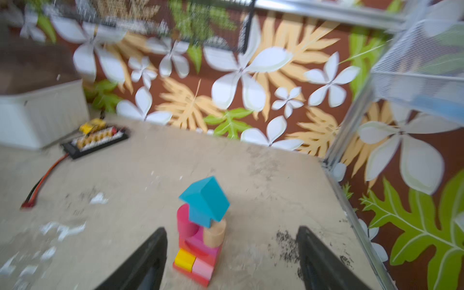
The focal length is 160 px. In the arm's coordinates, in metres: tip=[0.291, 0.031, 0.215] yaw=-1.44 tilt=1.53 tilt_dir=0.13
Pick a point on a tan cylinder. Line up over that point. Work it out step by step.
Tan cylinder: at (214, 233)
Where the gripper would land: below the image
Gap right in the image ~ -0.008 m
Gap up in the image ~ 0.068 m
Image right, in the arm's axes = (cos(yaw), sin(yaw)) = (cos(-1.44), sin(-1.44)) = (0.130, -0.991)
Image up, in the arm's axes = (-sin(yaw), cos(yaw)) = (0.991, 0.130)
Move = gap right * image right + gap up * image up = -0.008 * (0.130, -0.991) + 0.068 * (0.991, 0.130) = (0.066, 0.017) m
Goal = tip + move = (0.291, 0.031) + (0.066, 0.017) = (0.357, 0.048) m
Distance to move = sqrt(0.066**2 + 0.017**2) = 0.068 m
Lined up before the move (within 0.02 m)? 0.068 >= 0.02, so no
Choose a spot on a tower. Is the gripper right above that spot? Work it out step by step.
Tower: at (198, 253)
Where the gripper would land: below the image
Gap right in the image ~ -0.028 m
Gap up in the image ~ 0.073 m
Image right, in the arm's axes = (cos(yaw), sin(yaw)) = (cos(-1.44), sin(-1.44)) = (0.130, -0.991)
Image up, in the arm's axes = (-sin(yaw), cos(yaw)) = (0.991, 0.130)
Move = gap right * image right + gap up * image up = -0.028 * (0.130, -0.991) + 0.073 * (0.991, 0.130) = (0.069, 0.037) m
Goal = tip + move = (0.291, 0.031) + (0.069, 0.037) = (0.360, 0.068) m
Distance to move = sqrt(0.069**2 + 0.037**2) = 0.078 m
Lined up (within 0.02 m)? 0.078 >= 0.02, so no
